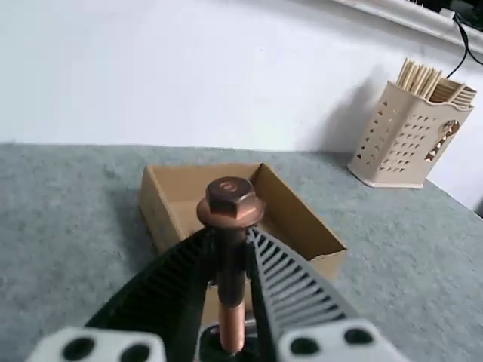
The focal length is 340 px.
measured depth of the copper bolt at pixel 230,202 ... 111 mm
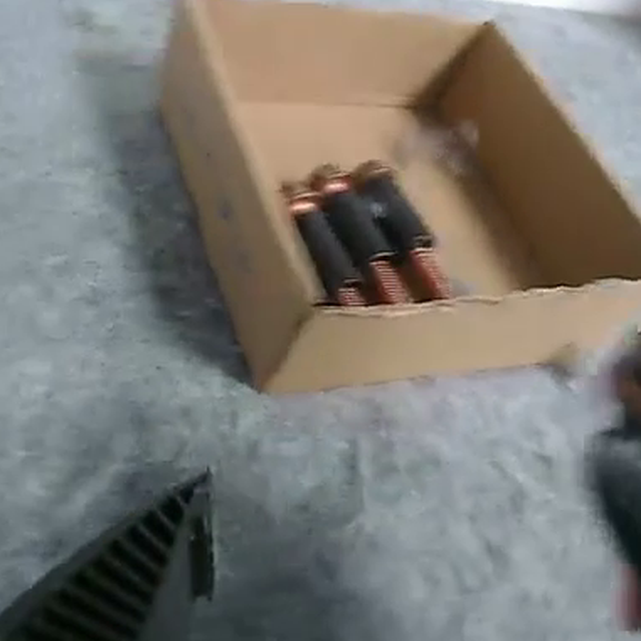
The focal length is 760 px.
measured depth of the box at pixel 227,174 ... 257 mm
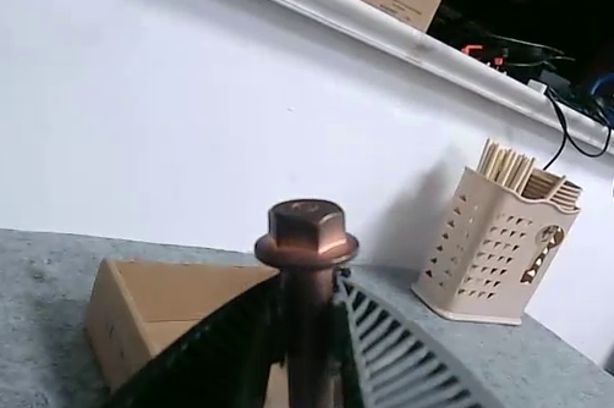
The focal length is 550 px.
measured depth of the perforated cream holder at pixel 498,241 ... 598 mm
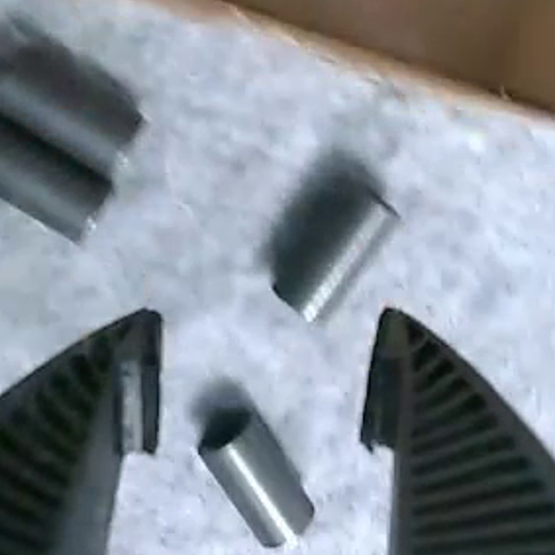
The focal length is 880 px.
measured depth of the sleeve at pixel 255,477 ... 227 mm
